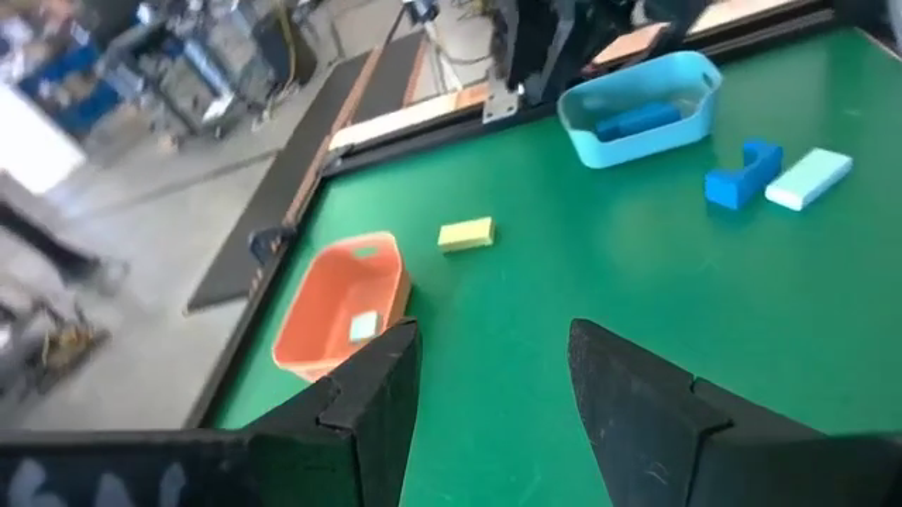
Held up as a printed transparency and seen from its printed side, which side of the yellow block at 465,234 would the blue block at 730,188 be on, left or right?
right
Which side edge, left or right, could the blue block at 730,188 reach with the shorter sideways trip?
right
